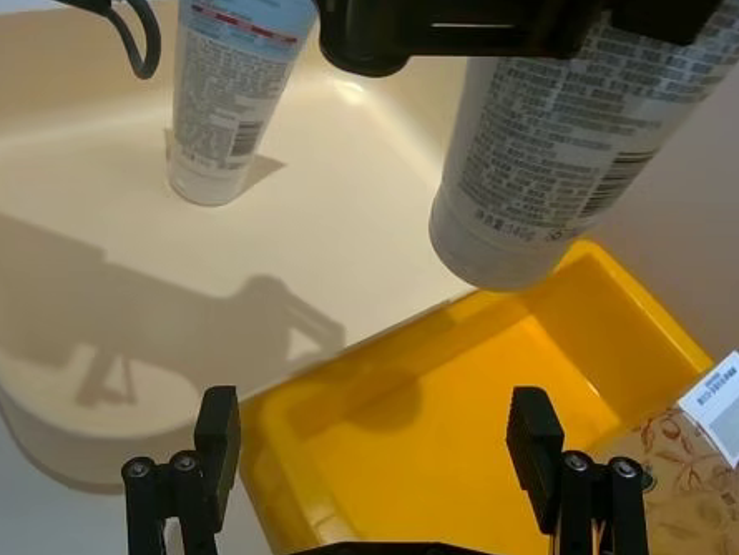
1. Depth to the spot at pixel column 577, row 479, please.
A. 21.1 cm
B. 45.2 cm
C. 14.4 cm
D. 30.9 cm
C.
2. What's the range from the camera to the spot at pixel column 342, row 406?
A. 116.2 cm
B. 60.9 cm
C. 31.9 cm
C.
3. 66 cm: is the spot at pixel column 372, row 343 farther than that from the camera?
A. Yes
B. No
B.
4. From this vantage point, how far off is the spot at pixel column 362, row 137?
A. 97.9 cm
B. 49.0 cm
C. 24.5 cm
B.
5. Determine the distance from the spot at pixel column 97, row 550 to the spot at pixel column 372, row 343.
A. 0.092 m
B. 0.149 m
B.
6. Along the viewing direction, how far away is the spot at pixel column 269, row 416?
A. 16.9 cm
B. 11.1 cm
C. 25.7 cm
C.
